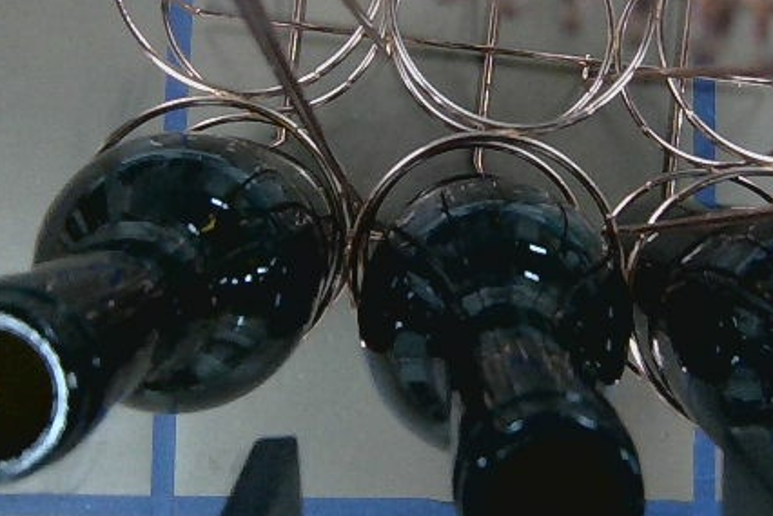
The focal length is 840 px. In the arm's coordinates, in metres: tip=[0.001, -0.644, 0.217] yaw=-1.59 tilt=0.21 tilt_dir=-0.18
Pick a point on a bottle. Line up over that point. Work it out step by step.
Bottle: at (496, 304)
Where the gripper would land: (508, 465)
Gap right in the picture ≈ 0.000 m
Gap up in the picture ≈ 0.029 m
Picture right, in the arm's axes = (cos(yaw), sin(yaw)) = (cos(-1.59), sin(-1.59)) = (-0.019, -1.000)
Picture up, in the arm's axes = (-sin(yaw), cos(yaw)) = (1.000, -0.019)
Move = gap right * picture right + gap up * picture up = 0.000 * (-0.019, -1.000) + 0.029 * (1.000, -0.019) = (0.029, -0.001) m
New position = tip + move = (0.001, -0.644) + (0.029, -0.001) = (0.030, -0.645) m
Length of the move = sqrt(0.029^2 + (-0.001)^2) = 0.029 m
Lined up already (within 0.02 m)? 0.029 >= 0.02, so no
